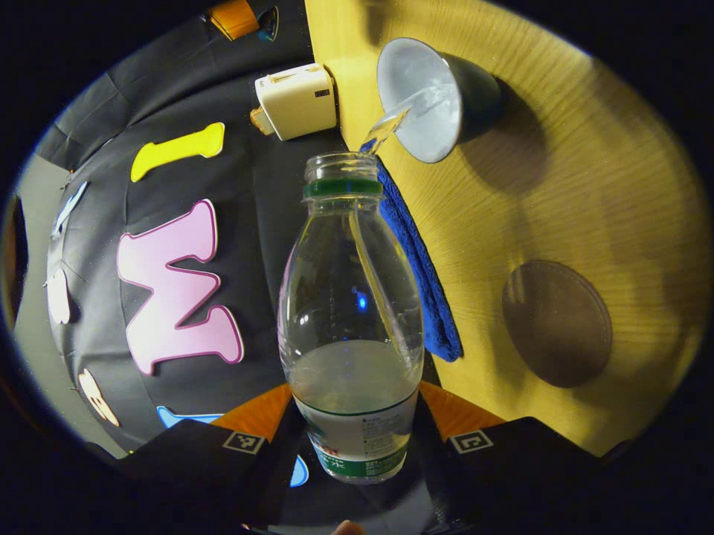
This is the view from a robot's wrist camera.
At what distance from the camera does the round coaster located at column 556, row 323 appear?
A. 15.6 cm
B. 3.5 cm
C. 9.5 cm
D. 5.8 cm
C
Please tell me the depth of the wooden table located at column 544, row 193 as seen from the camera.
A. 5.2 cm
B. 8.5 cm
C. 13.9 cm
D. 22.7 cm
B
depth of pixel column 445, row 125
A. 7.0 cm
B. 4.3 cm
A
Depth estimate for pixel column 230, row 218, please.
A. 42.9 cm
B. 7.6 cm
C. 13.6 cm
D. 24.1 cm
A
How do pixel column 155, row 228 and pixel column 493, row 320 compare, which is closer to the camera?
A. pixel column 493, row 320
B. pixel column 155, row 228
A
